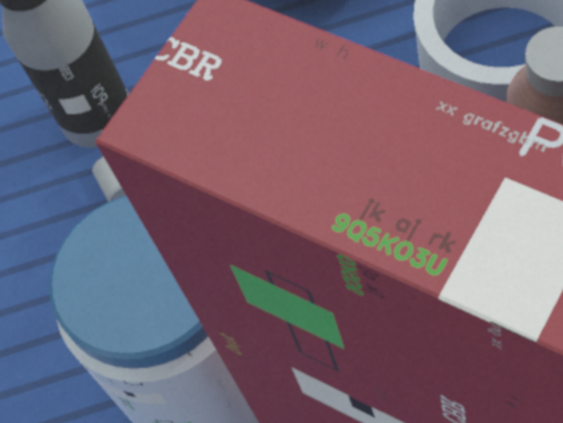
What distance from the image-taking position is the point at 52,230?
691mm

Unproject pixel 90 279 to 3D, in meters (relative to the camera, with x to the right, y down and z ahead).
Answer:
(-0.081, 0.029, 0.527)

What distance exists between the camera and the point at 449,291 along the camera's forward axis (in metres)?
0.292

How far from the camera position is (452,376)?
0.337 m

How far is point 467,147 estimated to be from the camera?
0.310m

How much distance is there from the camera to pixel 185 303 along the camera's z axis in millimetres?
514

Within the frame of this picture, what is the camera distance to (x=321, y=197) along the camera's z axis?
310 mm

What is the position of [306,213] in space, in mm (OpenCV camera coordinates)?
(6, 1, 309)

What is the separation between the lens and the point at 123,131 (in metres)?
0.330

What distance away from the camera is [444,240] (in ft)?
0.979

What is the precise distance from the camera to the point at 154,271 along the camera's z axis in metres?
0.524
